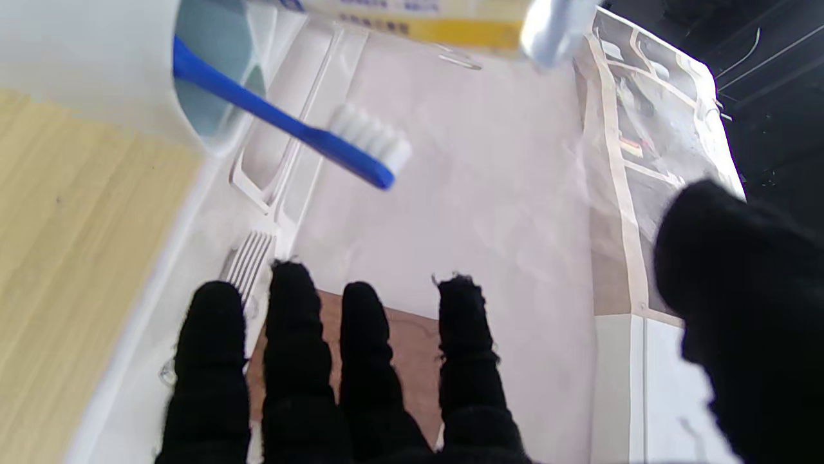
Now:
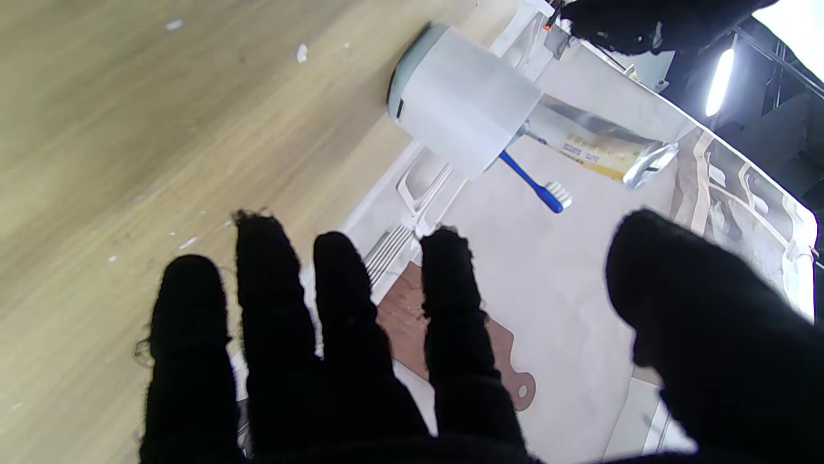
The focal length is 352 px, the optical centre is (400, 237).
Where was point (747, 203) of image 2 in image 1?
[649, 72]
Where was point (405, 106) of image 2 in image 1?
out of view
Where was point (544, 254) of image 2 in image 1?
[456, 203]
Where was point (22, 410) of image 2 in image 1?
out of view
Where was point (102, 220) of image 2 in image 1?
out of view
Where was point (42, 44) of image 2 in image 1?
out of view
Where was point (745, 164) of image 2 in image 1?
[633, 30]
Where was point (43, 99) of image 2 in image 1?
out of view
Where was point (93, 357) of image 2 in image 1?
out of view
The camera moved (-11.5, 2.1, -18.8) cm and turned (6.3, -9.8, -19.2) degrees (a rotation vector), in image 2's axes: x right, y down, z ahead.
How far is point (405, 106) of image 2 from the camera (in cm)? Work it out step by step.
Same point in image 1: out of view, so can't triangulate
Estimated depth ≈ 32.1 cm
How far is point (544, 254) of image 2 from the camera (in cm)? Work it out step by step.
Same point in image 1: (456, 203)
Lens distortion: small
Corrected for the turn = (456, 203) rotated by (-6.3, 9.8, 19.2) degrees = (521, 272)
Disparity in x = 521 − 544 = -23 px
Pixels from centre = 521 − 400 = 121 px
Depth = (focal length × move right − pixels from centre × move ahead) ÷ disparity = (352 × (-11.5) − 121 × (-18.8)) ÷ (-23) = (-4048 − (-2274.8)) ÷ (-23) = -1773.2 ÷ (-23) = 77.1 cm
